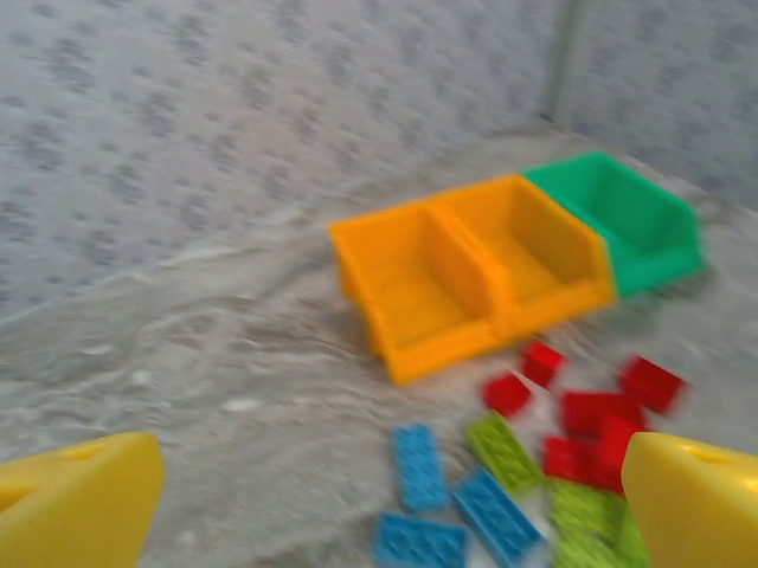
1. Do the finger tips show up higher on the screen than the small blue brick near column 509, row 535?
yes
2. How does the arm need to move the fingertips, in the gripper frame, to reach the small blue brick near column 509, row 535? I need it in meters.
0.084 m right, 0.223 m down and 0.146 m forward
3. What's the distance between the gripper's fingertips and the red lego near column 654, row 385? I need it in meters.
around 0.390 m
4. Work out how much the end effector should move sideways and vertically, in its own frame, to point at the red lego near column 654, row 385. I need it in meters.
0.230 m right and 0.180 m down
